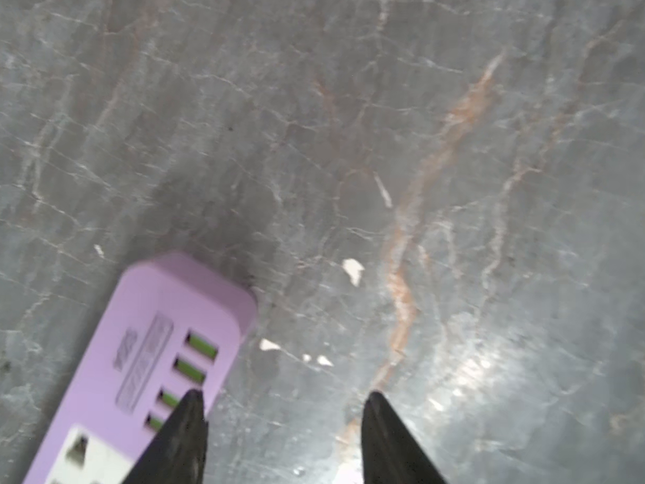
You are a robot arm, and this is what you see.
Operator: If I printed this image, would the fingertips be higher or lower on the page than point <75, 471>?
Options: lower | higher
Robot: higher
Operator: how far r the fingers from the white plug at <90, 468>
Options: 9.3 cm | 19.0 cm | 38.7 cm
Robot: 9.3 cm
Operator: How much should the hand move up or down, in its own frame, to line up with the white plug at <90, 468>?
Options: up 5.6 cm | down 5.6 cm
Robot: down 5.6 cm
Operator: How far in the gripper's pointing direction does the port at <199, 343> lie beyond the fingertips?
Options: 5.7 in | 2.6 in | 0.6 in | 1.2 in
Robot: 1.2 in
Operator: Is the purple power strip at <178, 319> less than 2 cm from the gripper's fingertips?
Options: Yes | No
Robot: No
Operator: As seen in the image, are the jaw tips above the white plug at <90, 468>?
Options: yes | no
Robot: yes
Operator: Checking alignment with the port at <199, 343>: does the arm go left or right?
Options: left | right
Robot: left
